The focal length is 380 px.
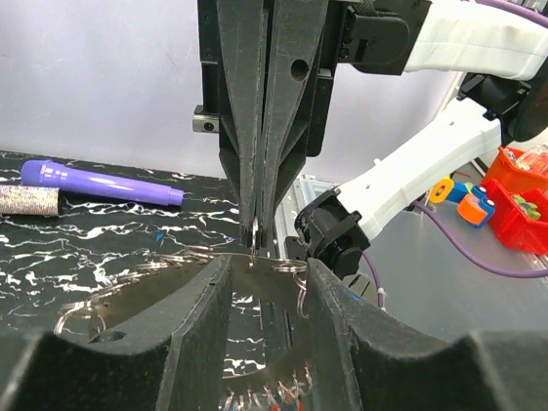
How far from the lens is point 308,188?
751 millimetres

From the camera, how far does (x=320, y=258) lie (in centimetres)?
45.6

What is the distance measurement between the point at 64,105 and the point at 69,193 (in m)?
0.157

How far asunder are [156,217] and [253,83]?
18.28 inches

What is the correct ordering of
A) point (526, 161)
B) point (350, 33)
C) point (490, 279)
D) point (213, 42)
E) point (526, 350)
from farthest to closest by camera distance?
1. point (526, 161)
2. point (490, 279)
3. point (350, 33)
4. point (213, 42)
5. point (526, 350)

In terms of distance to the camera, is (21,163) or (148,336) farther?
(21,163)

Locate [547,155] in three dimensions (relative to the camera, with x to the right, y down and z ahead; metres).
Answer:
(1.671, -0.304, 2.326)

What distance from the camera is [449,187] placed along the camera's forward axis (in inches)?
31.89

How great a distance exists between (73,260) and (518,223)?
0.774 metres

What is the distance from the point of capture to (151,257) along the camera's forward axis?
0.529 meters

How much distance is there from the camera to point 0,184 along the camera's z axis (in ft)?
1.713

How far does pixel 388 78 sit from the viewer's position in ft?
2.209

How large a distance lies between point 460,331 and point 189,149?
53.7cm

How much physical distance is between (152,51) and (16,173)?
28.9 centimetres

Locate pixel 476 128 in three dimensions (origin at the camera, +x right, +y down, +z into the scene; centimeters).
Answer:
(22.3, -8.5, 42.1)

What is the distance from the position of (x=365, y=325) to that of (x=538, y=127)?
0.467 m

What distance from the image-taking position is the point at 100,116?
2.128ft

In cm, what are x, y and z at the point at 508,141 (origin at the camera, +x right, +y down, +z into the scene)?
(26.6, -7.3, 43.4)

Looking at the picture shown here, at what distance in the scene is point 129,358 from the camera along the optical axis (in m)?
0.044

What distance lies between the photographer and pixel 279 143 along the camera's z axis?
173 mm

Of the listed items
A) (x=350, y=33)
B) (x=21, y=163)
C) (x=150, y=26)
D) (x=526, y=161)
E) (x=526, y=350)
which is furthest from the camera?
(x=526, y=161)

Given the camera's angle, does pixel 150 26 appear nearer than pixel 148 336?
No

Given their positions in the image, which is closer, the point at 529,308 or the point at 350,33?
the point at 350,33
